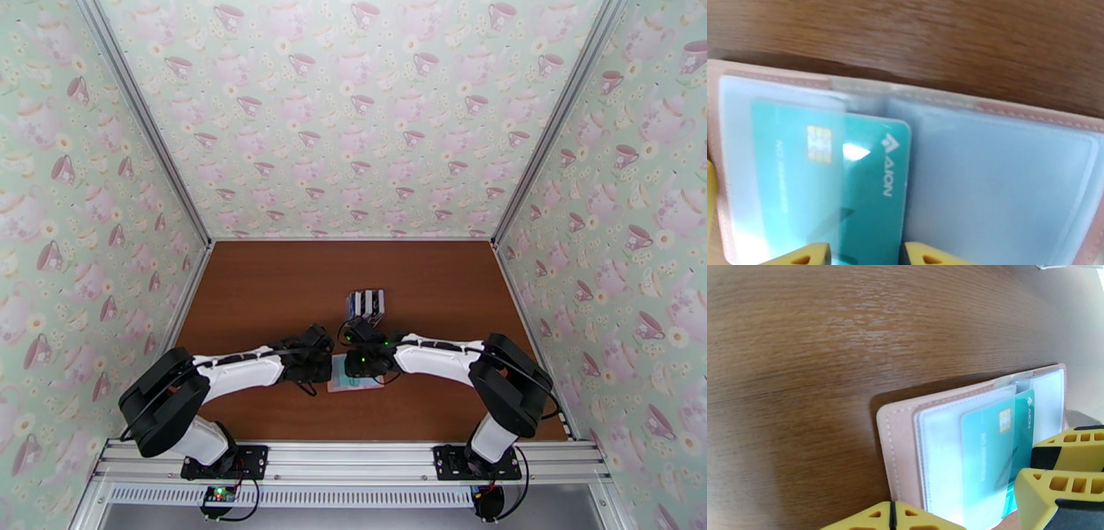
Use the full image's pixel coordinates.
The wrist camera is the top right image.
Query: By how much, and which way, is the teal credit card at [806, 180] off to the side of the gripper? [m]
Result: left by 0.026 meters
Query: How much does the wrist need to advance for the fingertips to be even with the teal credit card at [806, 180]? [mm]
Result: around 18 millimeters
